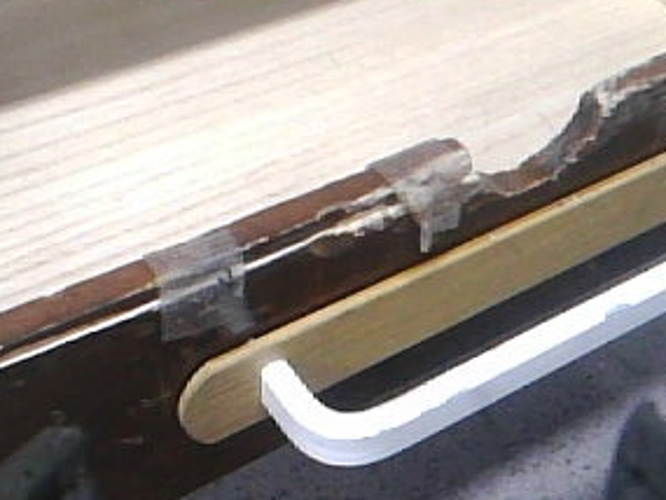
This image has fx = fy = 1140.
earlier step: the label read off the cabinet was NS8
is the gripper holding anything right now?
no, nothing

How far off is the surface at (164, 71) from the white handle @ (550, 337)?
0.195 m

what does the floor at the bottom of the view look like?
grey with dark speckles

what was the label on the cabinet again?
the cabinet label was NS8.

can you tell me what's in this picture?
a worn, dark brown wooden edge with a chipped top and bits of clear tape, fitted with a white handle on a tan strip.

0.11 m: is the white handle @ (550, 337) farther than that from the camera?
yep

